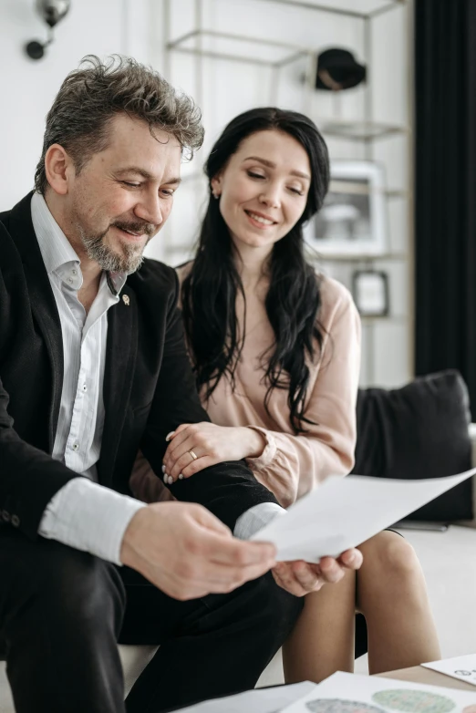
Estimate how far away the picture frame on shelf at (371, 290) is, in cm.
425.8
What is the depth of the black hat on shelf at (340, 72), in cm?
389.6
